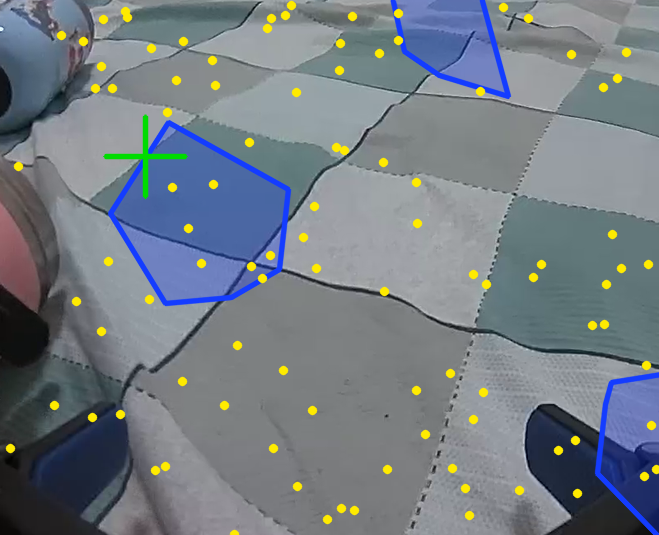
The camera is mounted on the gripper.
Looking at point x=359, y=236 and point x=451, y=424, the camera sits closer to point x=451, y=424.
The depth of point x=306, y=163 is 31.2 centimeters.
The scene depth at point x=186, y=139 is 33.0 centimeters.
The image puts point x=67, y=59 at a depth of 35.9 centimeters.
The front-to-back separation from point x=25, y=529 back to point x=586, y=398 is 11.5 centimeters.
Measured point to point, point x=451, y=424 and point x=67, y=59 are 33.0 centimeters apart.
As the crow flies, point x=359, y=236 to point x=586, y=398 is 12.0 centimeters.
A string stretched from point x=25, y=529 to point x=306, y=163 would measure 26.4 centimeters.
